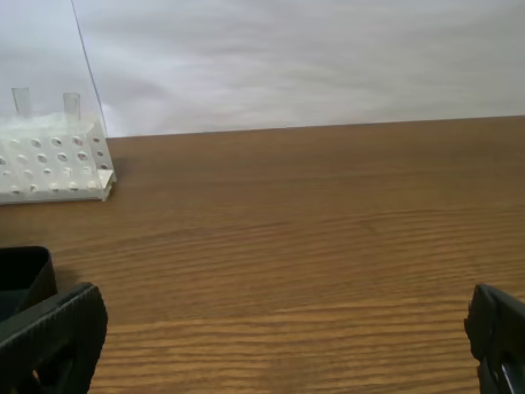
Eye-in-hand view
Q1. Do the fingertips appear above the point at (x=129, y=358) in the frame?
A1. Yes

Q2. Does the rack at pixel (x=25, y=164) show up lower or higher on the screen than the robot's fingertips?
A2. Higher

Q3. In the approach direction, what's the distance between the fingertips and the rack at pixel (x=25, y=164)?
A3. Roughly 28.4 centimeters

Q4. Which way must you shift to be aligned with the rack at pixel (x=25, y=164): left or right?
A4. Left

